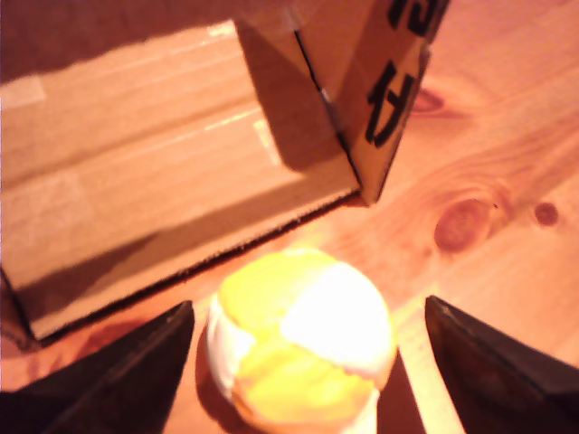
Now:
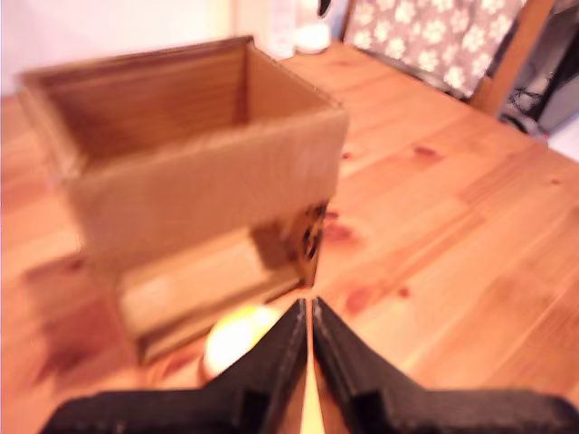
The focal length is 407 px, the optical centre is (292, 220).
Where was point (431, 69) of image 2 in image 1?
out of view
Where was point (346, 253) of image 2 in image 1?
[435, 139]
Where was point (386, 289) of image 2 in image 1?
[512, 209]
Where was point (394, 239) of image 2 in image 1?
[524, 115]
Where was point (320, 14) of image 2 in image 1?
out of view
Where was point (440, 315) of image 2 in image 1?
out of view
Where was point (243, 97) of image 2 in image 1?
out of view
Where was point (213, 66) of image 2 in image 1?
out of view
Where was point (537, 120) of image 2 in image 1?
out of view
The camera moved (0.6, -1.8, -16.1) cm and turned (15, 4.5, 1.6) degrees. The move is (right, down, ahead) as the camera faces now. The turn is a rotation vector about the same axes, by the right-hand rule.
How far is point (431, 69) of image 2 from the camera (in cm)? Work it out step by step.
In image 1: out of view, so can't triangulate
Depth ≈ 65.4 cm
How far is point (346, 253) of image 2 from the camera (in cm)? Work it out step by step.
In image 1: (435, 139)
Lens distortion: small
With the camera's turn undone = (435, 139) rotated by (-15, -4.5, -1.6) degrees = (397, 244)
Disparity in x = 397 - 346 = 51 px
Pixels from centre = 397 - 292 = 105 px
Depth = (focal length × move right - pixels from centre × move ahead) / disparity = (407 × 0.6 - 105 × (-16.1)) / 51 = (244.2 - (-1690.5)) / 51 = 1934.7 / 51 = 37.9 cm
